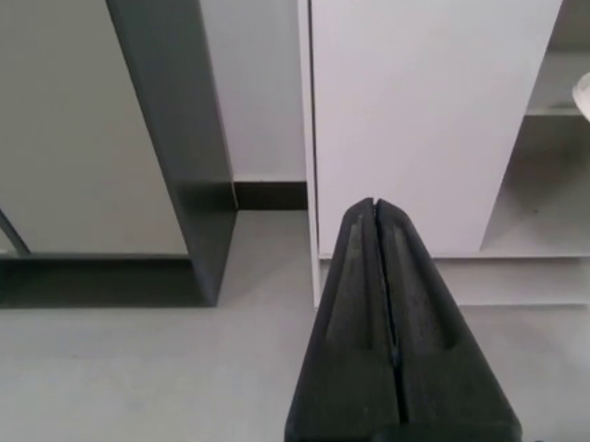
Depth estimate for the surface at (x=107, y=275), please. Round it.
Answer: approximately 31 in
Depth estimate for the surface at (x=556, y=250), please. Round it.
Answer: approximately 25 in
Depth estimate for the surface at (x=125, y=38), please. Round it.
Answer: approximately 18 in
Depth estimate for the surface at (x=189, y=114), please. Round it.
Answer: approximately 25 in
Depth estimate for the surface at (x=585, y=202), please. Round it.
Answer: approximately 27 in
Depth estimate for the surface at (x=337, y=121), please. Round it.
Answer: approximately 20 in
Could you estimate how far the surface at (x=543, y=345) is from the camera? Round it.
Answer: approximately 27 in
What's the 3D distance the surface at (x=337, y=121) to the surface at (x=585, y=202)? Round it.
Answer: approximately 18 in
